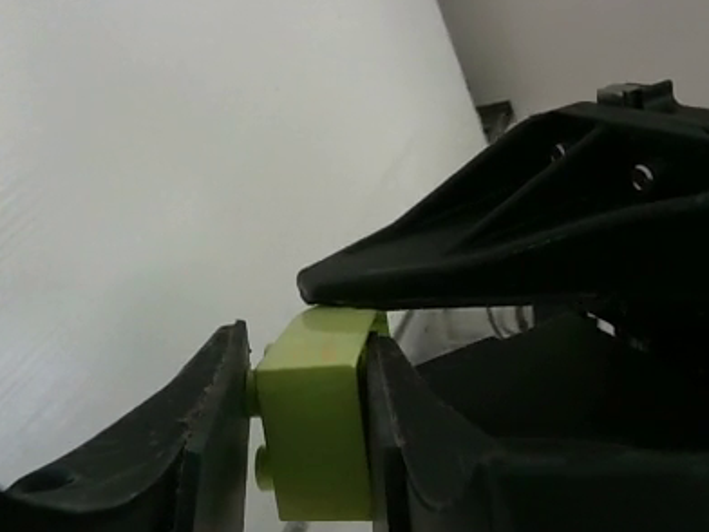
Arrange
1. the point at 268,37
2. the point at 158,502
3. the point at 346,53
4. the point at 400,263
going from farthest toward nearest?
the point at 346,53 > the point at 268,37 > the point at 400,263 > the point at 158,502

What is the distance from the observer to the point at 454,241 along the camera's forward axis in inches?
6.32

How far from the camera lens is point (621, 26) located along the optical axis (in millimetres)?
775

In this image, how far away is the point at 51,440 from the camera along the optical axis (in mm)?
347

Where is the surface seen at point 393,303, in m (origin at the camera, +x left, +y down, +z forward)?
(-0.008, 0.008, 0.156)

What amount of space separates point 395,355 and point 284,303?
0.382 metres

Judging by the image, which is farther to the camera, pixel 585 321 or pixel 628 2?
pixel 628 2

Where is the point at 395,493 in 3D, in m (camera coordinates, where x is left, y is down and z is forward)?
(-0.004, 0.024, 0.076)

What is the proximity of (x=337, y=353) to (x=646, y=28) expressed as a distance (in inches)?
29.94

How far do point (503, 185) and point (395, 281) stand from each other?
4.6cm

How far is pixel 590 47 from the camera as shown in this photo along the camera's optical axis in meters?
0.804

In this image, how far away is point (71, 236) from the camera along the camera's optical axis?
36.5 centimetres

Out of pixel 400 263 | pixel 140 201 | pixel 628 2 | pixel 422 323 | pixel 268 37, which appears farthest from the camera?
pixel 628 2

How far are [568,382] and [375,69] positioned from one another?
510mm

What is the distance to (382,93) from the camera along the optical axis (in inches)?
25.33

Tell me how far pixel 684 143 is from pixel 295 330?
87 mm

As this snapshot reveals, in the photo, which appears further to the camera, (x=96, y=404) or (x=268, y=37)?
(x=268, y=37)

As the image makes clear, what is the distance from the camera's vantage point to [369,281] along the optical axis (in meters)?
0.156

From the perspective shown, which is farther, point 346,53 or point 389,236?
point 346,53

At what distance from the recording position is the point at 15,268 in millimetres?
338

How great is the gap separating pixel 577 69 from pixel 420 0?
8.73 inches

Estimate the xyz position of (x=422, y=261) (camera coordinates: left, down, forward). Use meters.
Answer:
(-0.015, -0.001, 0.155)

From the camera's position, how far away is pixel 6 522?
4.2 centimetres
